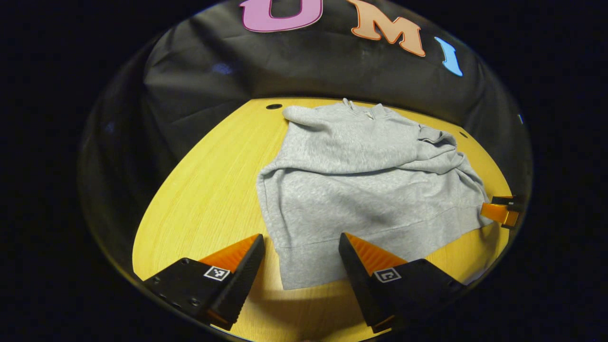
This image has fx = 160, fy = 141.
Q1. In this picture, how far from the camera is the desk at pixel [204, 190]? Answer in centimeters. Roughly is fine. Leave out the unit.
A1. 21

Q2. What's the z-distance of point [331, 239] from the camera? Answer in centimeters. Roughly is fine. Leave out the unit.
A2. 14

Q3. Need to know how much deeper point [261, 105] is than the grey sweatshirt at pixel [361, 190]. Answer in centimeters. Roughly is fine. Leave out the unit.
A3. 30

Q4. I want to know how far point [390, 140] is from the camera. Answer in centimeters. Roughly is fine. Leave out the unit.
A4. 25

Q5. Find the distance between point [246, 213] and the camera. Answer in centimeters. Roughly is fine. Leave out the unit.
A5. 18

